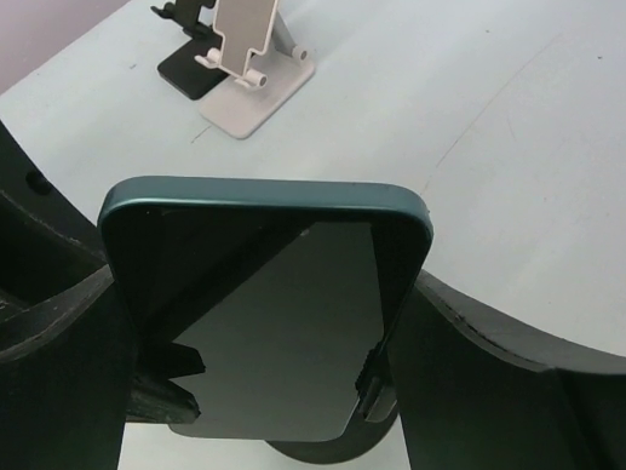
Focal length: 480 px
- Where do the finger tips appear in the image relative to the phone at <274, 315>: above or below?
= above
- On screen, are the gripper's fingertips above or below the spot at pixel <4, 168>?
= below
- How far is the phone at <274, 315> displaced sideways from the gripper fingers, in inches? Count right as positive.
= 0.1
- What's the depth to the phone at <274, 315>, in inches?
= 4.5
